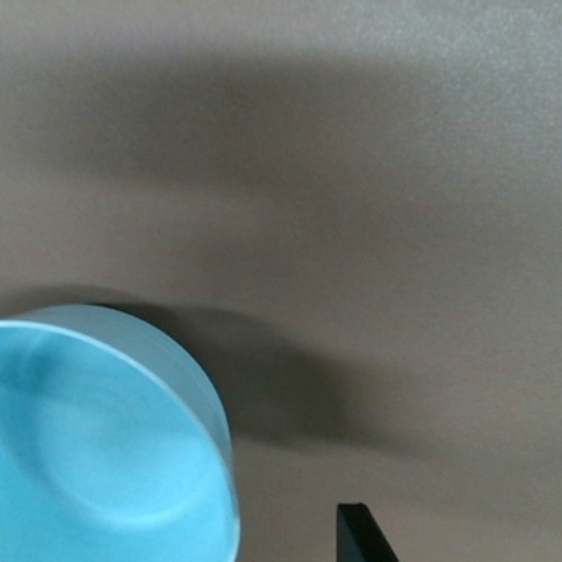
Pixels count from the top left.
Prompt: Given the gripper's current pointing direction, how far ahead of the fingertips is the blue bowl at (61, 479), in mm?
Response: Around 71 mm

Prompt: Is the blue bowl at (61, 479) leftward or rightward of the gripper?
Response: Left

